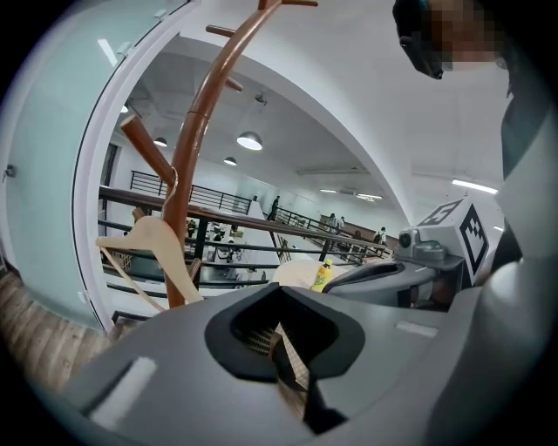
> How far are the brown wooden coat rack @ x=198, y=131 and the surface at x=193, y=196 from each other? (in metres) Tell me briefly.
That's roughly 6.68 m.
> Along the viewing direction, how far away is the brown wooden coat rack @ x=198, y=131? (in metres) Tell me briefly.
The depth is 0.14 m.
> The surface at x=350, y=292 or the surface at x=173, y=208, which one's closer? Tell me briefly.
Looks like the surface at x=350, y=292.
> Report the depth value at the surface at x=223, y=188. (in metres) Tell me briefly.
Roughly 5.98 m from the viewpoint.
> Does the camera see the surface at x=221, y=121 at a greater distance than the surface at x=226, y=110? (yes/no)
yes
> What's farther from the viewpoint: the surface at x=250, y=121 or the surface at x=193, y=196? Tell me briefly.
That would be the surface at x=193, y=196.
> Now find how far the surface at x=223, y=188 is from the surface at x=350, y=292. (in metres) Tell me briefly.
About 6.69 m.
